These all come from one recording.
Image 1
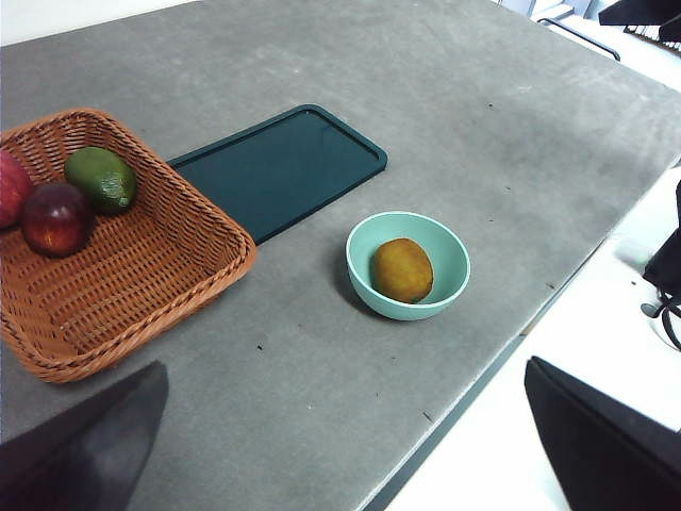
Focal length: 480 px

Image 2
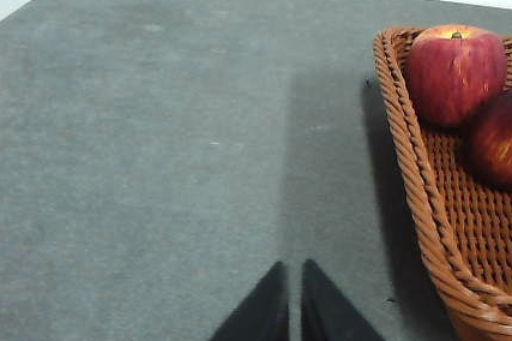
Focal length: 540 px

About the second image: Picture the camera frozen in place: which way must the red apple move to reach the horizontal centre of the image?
left

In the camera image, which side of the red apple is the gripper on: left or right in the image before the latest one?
right

